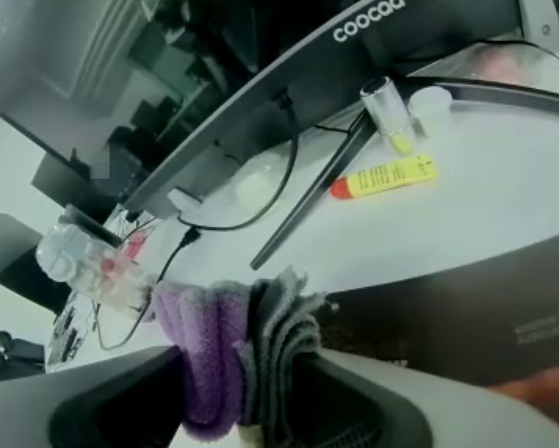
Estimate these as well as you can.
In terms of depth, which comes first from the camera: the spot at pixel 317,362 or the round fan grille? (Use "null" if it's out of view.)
null
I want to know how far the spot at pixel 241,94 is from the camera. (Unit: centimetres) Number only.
14.8
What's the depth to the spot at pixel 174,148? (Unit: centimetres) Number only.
19.2
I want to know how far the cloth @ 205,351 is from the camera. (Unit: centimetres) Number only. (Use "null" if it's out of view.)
7.7
